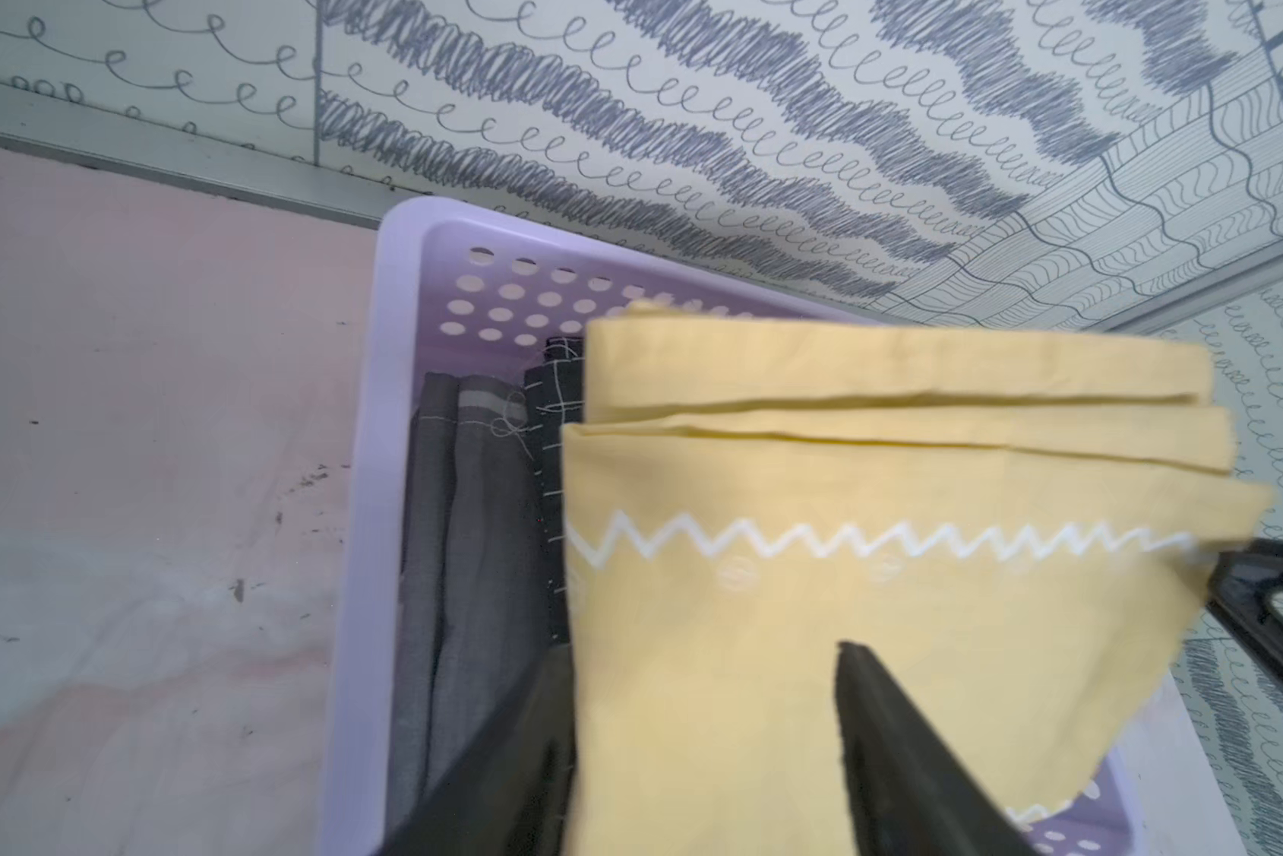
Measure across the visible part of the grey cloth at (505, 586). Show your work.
Physical size ≈ 3.2 cm
Edge pixels: (443, 581), (542, 589)
Apparent size = √((542 − 443)² + (589 − 581)²) = 99 px
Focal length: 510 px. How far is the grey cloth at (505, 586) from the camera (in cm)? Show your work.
Distance = focal length × physical size ÷ apparent size = 510 × 3.2 ÷ 99 = 16.5 cm
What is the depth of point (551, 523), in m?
0.184
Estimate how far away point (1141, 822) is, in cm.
25.0
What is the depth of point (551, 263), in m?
0.181
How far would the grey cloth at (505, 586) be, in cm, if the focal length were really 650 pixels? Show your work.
Distance = focal length × physical size ÷ apparent size = 650 × 3.2 ÷ 99 = 21.0 cm
